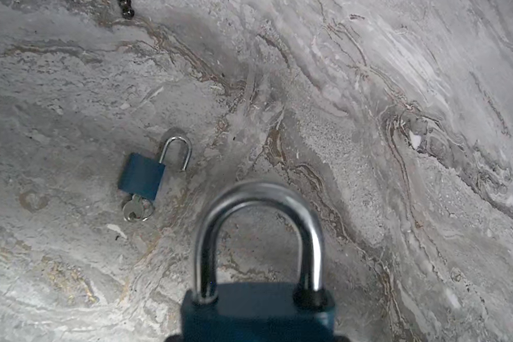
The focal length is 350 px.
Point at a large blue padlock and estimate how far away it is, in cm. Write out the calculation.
Position in the image: (255, 328)
Edges: (181, 314), (334, 314)
Size in pixels = 334 - 181 = 153 px
True size ≈ 3.6 cm
Depth = focal length · true size / size in pixels = 350 · 3.6 / 153 = 8.2 cm
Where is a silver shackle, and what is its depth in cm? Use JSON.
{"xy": [249, 194], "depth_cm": 8.1}
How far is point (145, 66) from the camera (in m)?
0.252
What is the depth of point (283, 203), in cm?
8.2
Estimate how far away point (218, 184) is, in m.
0.271
